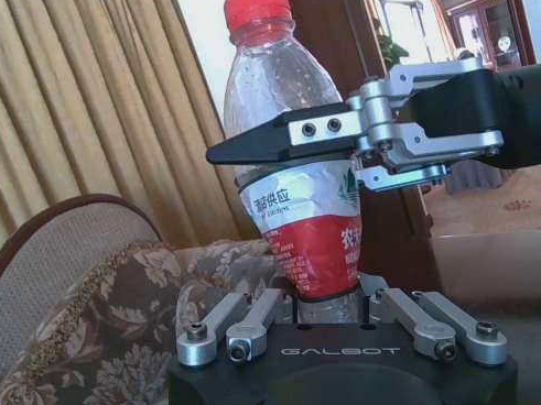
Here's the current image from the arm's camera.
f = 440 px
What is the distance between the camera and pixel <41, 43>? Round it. Roughly 2.3 meters.
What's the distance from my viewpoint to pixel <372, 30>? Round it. Roughly 2.4 meters.
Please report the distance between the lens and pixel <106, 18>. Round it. Roughly 2.5 meters.
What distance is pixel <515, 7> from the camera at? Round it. Roughly 2.0 meters.
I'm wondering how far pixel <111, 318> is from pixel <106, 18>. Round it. Roughly 1.9 meters.
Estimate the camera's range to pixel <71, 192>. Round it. Roughly 2.3 meters.
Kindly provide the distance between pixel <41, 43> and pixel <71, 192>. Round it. Roughly 0.8 meters.
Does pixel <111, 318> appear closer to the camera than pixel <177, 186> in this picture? Yes.
